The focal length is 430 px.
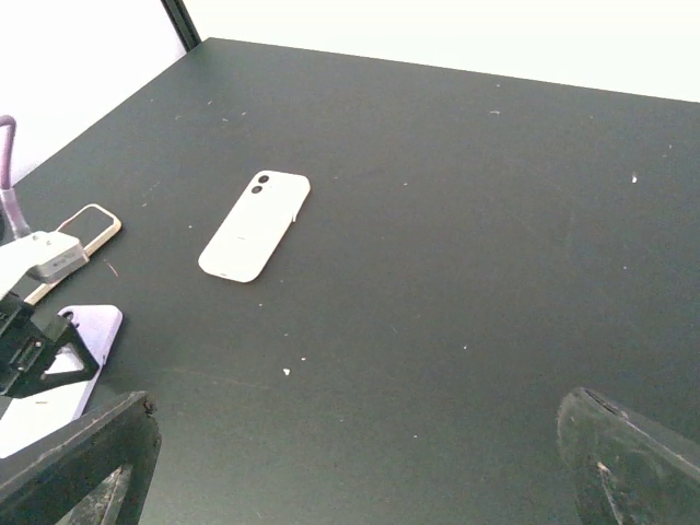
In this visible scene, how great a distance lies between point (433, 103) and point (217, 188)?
0.995 ft

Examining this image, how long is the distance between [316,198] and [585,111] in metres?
0.33

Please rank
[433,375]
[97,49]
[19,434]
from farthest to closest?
[97,49], [19,434], [433,375]

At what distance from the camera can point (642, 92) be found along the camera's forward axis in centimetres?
48.8

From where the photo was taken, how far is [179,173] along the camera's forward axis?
23.23 inches

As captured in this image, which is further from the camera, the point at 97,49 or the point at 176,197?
the point at 97,49

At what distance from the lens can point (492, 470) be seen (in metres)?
0.29

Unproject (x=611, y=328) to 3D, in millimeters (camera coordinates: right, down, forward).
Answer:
(211, 51, 335)

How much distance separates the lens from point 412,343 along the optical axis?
365mm

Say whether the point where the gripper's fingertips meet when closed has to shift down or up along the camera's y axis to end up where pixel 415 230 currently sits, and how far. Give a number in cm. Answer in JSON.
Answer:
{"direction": "up", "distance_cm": 6.8}

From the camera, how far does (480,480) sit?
294 mm

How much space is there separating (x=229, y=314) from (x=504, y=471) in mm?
278

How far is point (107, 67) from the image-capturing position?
780mm

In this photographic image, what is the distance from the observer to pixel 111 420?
7.8 cm

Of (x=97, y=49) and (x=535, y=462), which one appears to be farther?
(x=97, y=49)

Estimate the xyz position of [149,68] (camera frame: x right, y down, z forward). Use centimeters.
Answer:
(-39.1, -38.9, 84.3)

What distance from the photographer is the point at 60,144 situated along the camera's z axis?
764mm

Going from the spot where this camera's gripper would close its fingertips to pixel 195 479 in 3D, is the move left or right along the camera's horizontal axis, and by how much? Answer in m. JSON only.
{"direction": "left", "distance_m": 0.122}

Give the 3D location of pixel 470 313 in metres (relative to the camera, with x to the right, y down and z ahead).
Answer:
(0.108, 0.043, 0.371)

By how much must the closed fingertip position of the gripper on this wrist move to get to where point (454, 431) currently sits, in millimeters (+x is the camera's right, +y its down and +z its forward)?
(78, 91, 221)

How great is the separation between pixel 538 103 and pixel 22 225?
563 mm

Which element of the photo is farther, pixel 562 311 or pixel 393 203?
pixel 393 203

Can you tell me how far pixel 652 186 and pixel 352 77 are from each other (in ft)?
1.39

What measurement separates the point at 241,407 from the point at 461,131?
0.39 metres

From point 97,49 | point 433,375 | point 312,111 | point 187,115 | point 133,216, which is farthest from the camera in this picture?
point 97,49

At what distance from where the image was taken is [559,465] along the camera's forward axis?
0.29 m

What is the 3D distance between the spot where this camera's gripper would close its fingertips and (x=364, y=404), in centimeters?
26.1
